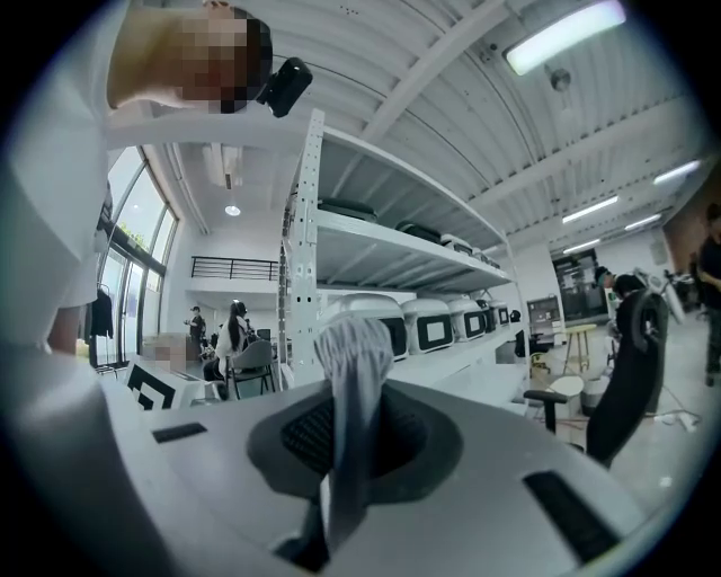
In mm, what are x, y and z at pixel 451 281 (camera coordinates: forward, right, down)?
(1137, 642, -66)

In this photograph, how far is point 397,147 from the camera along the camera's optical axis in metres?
1.46

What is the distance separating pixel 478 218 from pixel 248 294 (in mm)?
6460

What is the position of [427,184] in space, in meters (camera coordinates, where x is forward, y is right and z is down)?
(0.752, 0.335, -0.541)

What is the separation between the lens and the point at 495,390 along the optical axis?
0.89 metres

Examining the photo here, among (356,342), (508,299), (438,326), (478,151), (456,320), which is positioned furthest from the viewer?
(508,299)

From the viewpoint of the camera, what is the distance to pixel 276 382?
176.9cm

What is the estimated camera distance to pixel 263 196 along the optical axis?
4324 mm

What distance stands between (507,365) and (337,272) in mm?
1915

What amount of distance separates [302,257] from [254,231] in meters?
6.55

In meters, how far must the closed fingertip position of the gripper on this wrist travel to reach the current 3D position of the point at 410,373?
0.39

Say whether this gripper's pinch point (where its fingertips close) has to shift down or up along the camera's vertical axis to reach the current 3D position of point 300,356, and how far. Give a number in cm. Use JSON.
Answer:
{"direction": "down", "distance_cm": 7.1}

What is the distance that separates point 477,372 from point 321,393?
1867mm

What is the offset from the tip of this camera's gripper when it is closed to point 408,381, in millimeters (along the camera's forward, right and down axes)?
(297, 128, 185)

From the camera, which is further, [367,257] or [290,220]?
[290,220]

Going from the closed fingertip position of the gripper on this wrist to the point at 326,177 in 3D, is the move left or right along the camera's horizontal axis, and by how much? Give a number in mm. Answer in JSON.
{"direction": "left", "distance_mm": 163}

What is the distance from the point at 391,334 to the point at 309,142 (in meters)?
0.70

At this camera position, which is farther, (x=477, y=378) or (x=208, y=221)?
(x=208, y=221)

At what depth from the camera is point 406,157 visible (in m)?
1.58

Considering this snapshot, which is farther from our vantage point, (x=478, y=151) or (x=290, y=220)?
(x=478, y=151)

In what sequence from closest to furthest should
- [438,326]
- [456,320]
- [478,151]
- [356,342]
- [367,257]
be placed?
[356,342] < [367,257] < [438,326] < [456,320] < [478,151]

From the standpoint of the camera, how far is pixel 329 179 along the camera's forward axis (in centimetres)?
72.9

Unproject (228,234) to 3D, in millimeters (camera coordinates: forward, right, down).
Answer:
(4922, -4707, -1952)

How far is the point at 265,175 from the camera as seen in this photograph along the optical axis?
356.8cm

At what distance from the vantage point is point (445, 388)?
111.5 cm

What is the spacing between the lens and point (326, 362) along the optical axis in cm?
9.3

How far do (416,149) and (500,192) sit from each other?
57.43 inches
